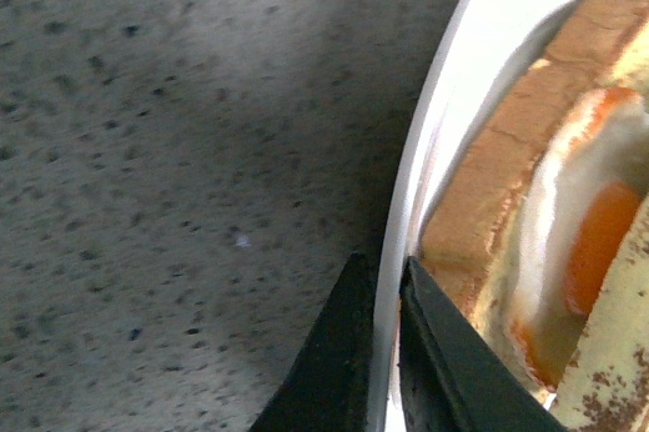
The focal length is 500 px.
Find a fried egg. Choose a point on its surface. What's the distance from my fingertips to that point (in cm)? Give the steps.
Where the fingertips would meet: at (371, 288), depth: about 10.2 cm
Fried egg: at (597, 239), depth: about 12.4 cm
Forward = object depth - fingertip depth = 12.4 - 10.2 = 2.2 cm
Right of the fingertips: about 5.9 cm
Down from the fingertips: about -0.7 cm
Total distance = sqrt(forward^2 + right^2 + down^2) = sqrt(2.2^2 + 5.9^2 + (-0.7)^2) = 6.3 cm
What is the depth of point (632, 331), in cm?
11.3
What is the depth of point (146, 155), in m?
0.086
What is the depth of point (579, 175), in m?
0.121
